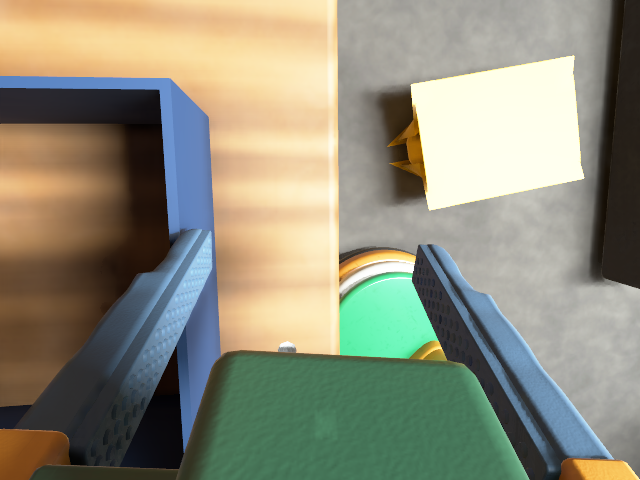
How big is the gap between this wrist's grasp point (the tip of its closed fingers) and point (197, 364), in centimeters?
7.7

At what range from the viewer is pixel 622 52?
1.120 metres

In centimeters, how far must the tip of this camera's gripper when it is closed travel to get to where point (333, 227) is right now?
10.5

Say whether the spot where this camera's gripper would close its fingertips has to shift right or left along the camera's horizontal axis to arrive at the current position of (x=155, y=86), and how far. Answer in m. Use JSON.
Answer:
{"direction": "left", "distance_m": 0.058}

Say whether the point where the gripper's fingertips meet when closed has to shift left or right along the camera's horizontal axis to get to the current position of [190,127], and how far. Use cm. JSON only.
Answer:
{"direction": "left", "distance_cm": 5.7}

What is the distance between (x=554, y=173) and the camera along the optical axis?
1.019m

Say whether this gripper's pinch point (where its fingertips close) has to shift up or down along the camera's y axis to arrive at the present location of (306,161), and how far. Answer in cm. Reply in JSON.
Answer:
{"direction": "up", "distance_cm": 5.6}

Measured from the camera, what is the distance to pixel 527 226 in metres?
1.224

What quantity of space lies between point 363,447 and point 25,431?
64 mm

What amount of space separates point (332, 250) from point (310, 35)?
0.434ft

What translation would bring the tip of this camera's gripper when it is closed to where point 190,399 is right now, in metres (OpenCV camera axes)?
(-0.051, 0.059, 0.004)

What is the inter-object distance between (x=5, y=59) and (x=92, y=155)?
67 millimetres

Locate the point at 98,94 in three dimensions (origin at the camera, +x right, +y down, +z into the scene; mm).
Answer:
(-85, -56, 162)

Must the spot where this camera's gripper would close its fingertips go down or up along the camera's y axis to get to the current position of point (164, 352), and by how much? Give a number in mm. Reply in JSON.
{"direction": "down", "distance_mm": 24}

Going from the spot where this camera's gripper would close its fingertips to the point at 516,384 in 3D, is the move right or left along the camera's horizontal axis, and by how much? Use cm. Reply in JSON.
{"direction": "right", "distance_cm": 4.6}

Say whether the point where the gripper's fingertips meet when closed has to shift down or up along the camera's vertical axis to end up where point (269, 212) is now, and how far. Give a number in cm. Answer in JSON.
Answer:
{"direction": "up", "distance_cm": 2.4}

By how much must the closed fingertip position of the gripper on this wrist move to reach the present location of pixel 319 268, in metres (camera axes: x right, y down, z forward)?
(0.002, 0.012, 0.106)

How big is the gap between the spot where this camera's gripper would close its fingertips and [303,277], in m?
0.107

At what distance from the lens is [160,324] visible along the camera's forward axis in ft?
0.354

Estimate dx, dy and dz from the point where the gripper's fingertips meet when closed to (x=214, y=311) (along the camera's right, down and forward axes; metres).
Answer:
(-0.061, 0.036, 0.083)
